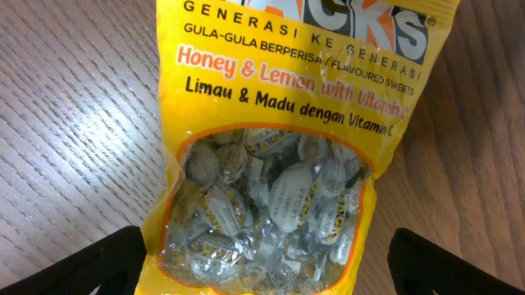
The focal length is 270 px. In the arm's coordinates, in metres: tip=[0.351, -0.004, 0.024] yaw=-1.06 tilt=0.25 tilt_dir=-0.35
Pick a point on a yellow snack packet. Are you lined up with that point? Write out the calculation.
Yellow snack packet: pixel (294, 76)
Spot straight below the gripper: (259, 234)
Offset right in the picture: about 0.011 m
Offset up in the picture: about 0.057 m
Picture right, in the arm's axes = (cos(yaw), sin(yaw)) = (cos(-1.06), sin(-1.06)) = (0.489, -0.872)
Picture up, in the arm's axes = (-sin(yaw), cos(yaw)) = (0.872, 0.489)
Move = offset right * picture right + offset up * picture up = 0.011 * (0.489, -0.872) + 0.057 * (0.872, 0.489) = (0.055, 0.018) m
New position = tip + move = (0.351, -0.004) + (0.055, 0.018) = (0.406, 0.014) m
Length of the move = sqrt(0.055^2 + 0.018^2) = 0.058 m
Lined up (within 0.02 m)? 0.058 >= 0.02, so no
